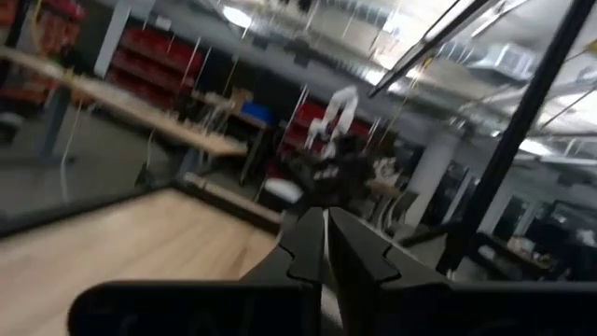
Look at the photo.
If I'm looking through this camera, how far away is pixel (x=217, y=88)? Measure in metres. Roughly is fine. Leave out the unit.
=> 5.0
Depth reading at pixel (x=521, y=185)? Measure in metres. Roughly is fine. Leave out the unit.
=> 4.8
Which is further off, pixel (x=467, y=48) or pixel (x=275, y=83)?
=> pixel (x=275, y=83)
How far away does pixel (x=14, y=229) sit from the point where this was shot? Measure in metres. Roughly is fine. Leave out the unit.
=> 0.4
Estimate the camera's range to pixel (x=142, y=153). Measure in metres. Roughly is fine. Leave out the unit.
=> 4.1
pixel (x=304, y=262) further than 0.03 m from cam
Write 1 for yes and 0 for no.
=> 1
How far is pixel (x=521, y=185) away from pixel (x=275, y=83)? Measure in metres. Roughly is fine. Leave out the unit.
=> 4.3
